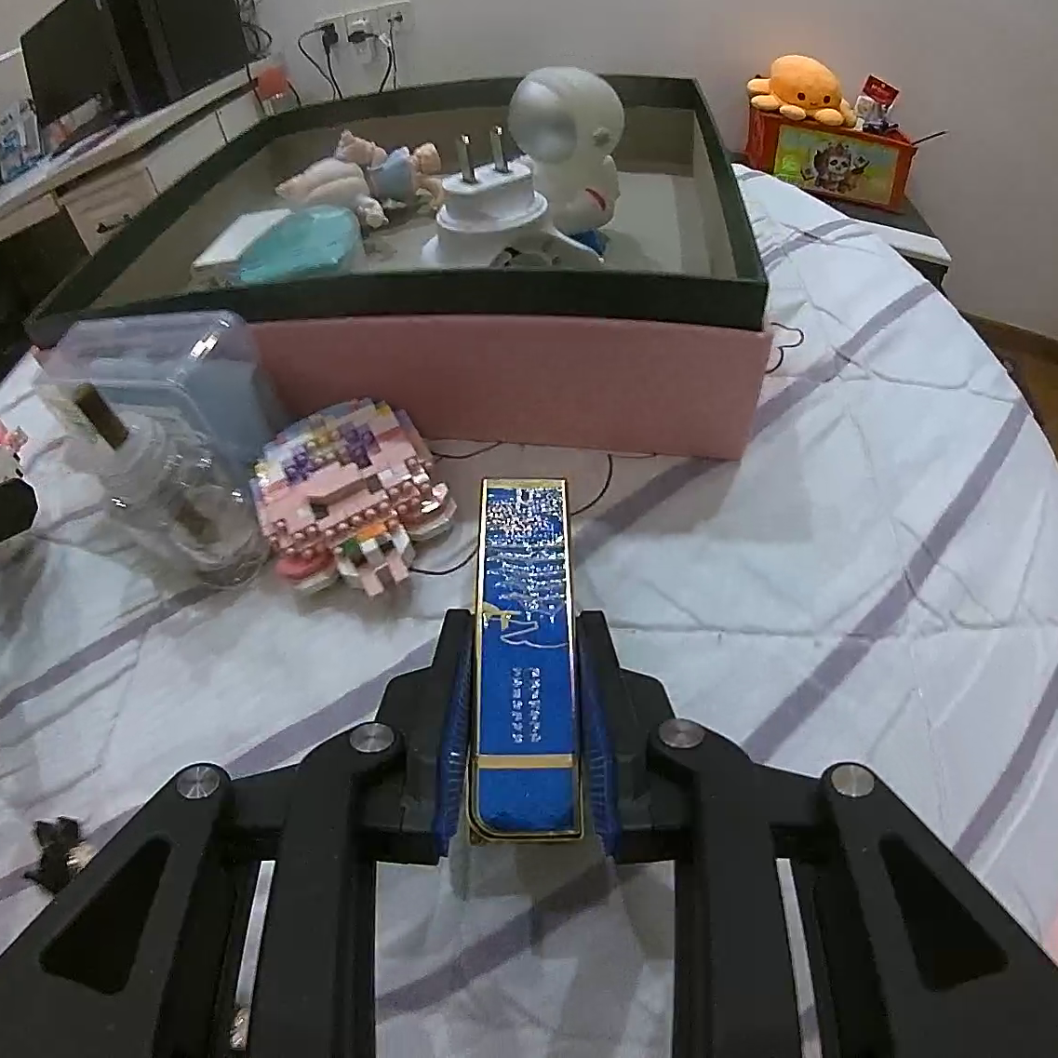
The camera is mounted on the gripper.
In the real world, how wide is the pink brick model (metres)? Reply in plain English.
The physical width of the pink brick model comes out to 0.048 m.
Which is more close to camera, the orange plush or the pink brick model? Reply in plain English.
Between the orange plush and the pink brick model, the one more in the foreground is the pink brick model.
